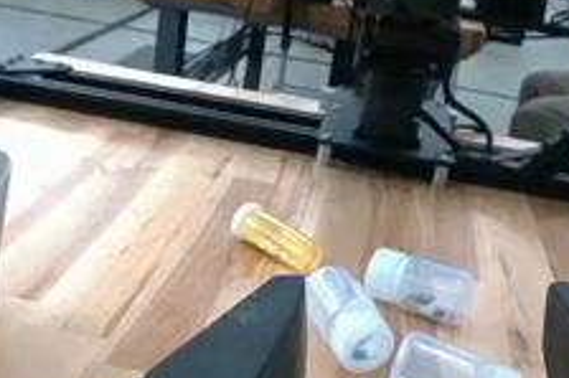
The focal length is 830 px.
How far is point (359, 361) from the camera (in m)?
0.439
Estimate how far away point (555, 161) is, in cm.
76.2
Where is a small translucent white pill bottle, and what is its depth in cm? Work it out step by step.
Pixel: (420, 285)
Edges: (370, 268), (471, 302)
Size in pixels = √((471 - 370)² + (302 - 268)²) = 107 px
True size ≈ 6.6 cm
Depth = focal length × true size / size in pixels = 830 × 6.6 / 107 = 51.2 cm
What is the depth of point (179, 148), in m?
0.721
